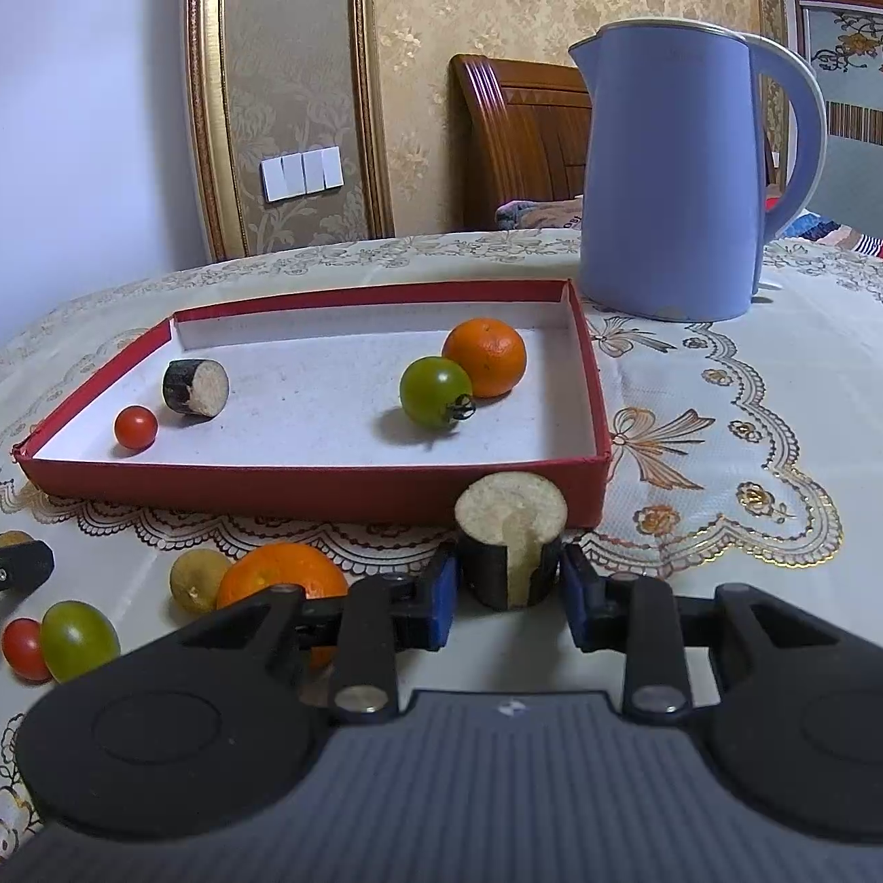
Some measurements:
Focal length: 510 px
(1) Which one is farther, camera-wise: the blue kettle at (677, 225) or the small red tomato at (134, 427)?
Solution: blue kettle
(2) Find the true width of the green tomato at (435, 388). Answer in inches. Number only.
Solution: 1.4
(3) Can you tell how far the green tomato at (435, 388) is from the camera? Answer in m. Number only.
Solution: 0.230
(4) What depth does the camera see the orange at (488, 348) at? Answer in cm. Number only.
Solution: 25.1
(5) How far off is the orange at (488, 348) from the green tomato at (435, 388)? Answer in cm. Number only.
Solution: 3.8
